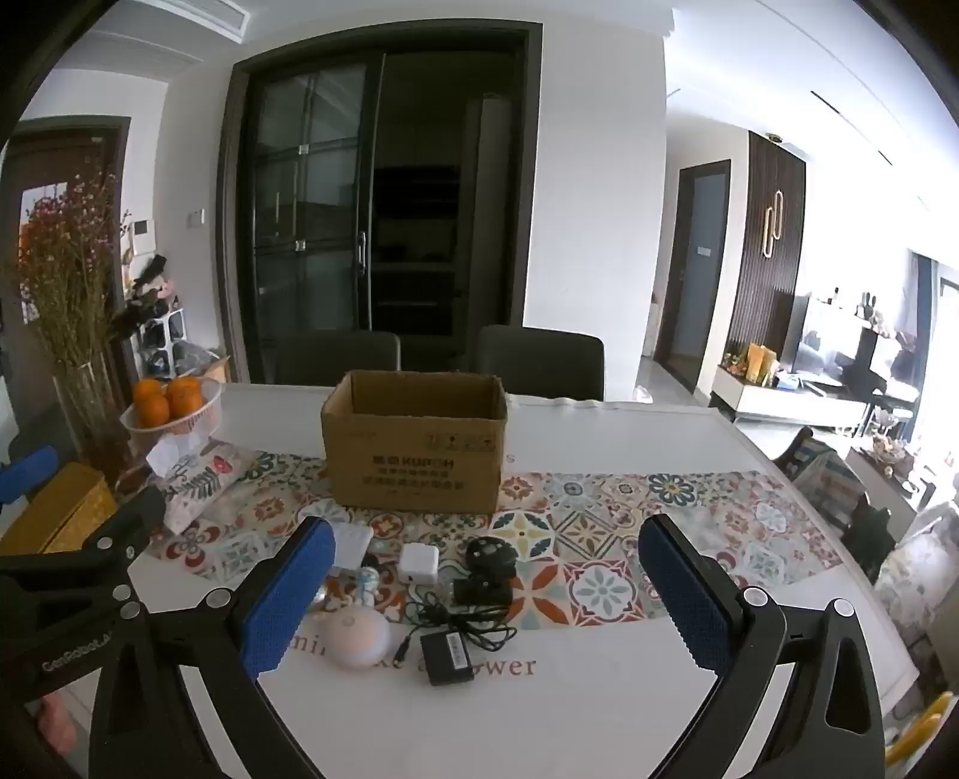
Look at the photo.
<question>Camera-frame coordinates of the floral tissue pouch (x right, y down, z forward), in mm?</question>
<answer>-430, 101, 424</answer>
